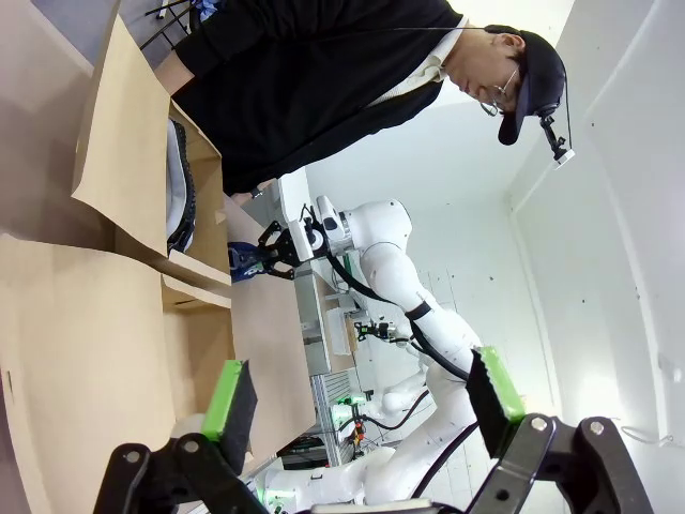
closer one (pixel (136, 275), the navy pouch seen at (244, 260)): pixel (136, 275)
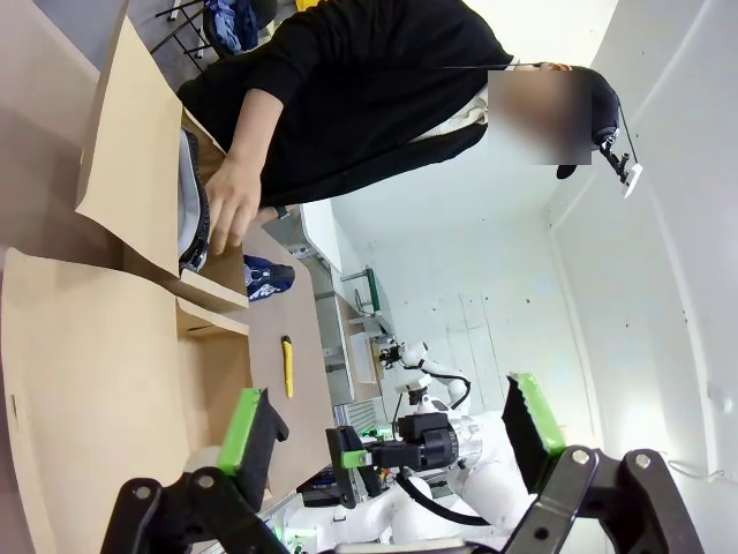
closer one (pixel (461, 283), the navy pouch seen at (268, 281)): navy pouch seen at (268, 281)
